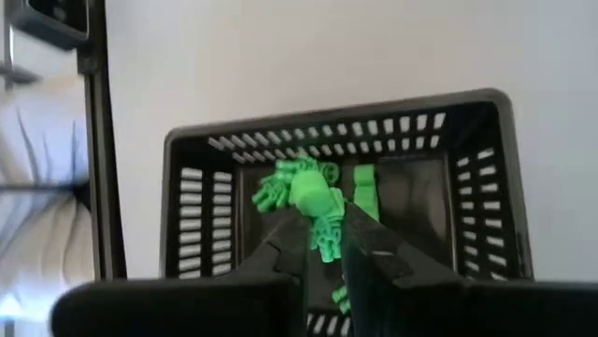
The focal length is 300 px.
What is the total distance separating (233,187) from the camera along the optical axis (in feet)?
0.65

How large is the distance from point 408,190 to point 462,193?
1.02 inches

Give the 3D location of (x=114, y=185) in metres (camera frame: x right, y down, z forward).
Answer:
(-0.149, 0.016, 0.244)

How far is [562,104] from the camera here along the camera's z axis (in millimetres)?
149

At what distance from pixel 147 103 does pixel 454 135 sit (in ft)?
0.72

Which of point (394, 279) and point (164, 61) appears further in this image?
point (164, 61)

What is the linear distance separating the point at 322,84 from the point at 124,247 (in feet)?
0.62

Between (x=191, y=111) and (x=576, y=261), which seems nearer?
(x=576, y=261)

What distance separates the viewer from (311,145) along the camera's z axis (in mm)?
163

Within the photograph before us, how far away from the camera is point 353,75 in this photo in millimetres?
186

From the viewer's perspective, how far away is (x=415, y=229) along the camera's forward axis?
0.535 ft

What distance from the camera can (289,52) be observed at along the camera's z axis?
0.665 ft

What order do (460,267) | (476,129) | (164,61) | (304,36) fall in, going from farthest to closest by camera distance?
(164,61), (304,36), (460,267), (476,129)

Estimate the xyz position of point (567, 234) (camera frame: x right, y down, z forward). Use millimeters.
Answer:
(126, 32, 142)

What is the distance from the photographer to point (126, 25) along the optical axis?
25.7 centimetres

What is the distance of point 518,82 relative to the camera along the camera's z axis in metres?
0.16

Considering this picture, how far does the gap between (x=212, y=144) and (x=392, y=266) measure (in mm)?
125
